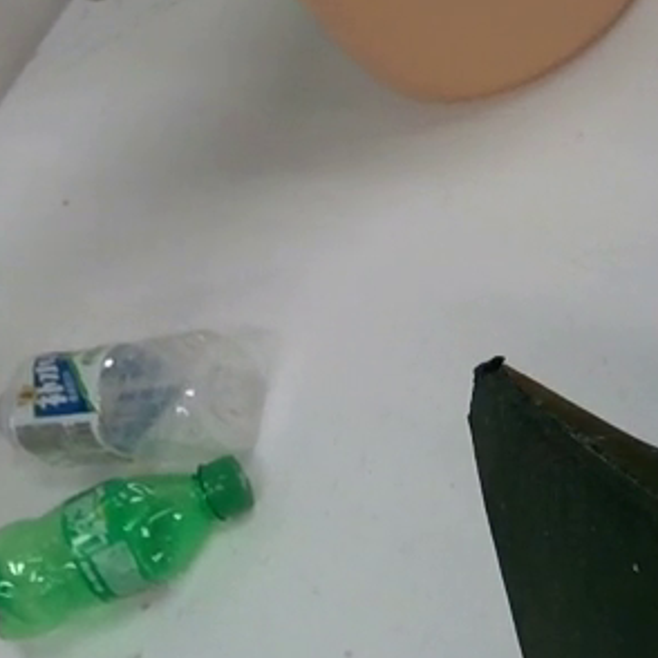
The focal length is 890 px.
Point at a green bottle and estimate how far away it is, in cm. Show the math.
Pixel: (121, 536)
Edge pixels: (89, 490), (132, 594)
Size in the image = sqrt((132 - 89)^2 + (594 - 490)^2) = 113 px
Real size: about 5.8 cm
Distance = focal length * real size / size in the image = 890 * 5.8 / 113 = 45.7 cm
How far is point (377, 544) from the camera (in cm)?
41.9
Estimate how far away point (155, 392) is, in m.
0.474
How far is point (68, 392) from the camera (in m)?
0.506
